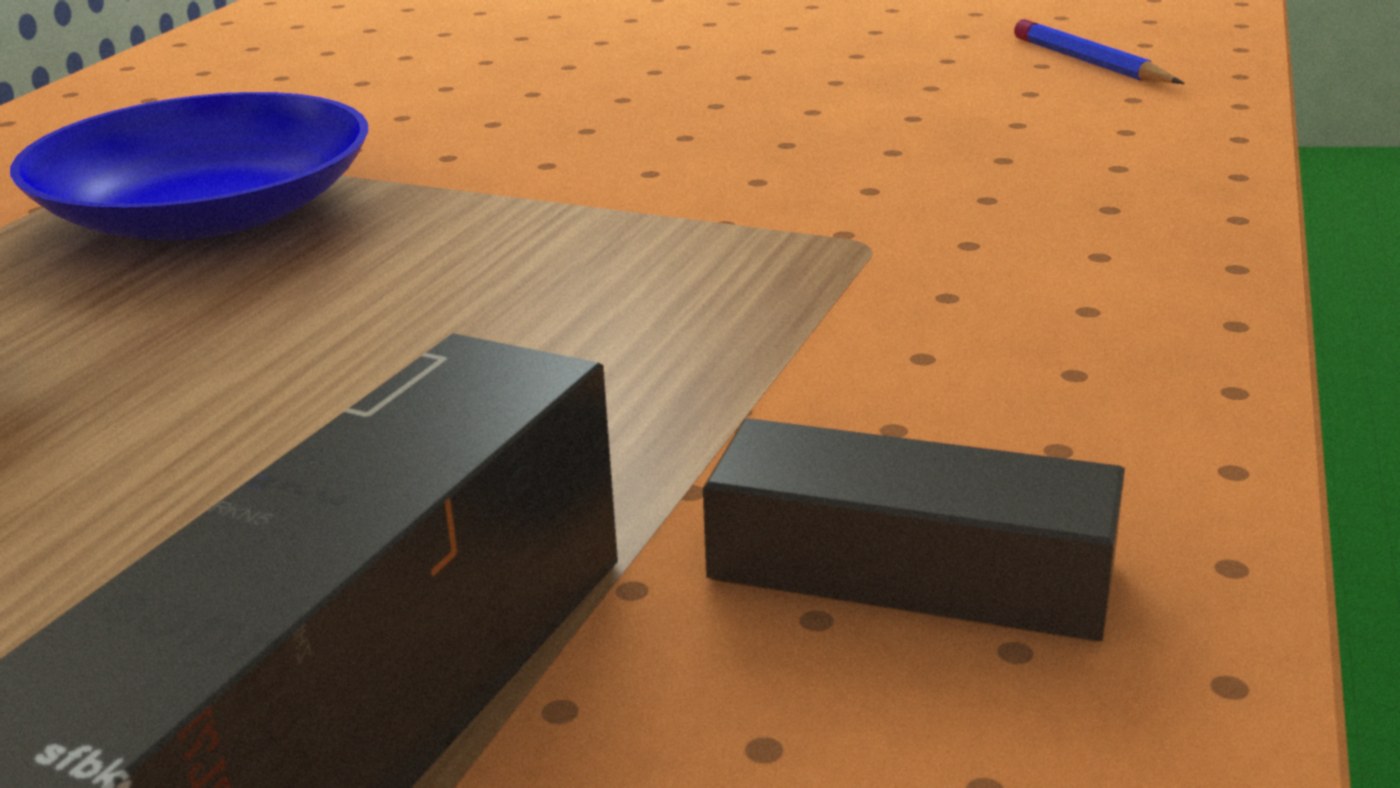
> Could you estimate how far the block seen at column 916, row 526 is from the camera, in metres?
0.305 m.
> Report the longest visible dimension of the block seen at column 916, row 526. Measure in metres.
0.084 m.
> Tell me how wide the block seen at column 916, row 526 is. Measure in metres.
0.037 m.
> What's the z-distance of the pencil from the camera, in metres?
0.651 m.
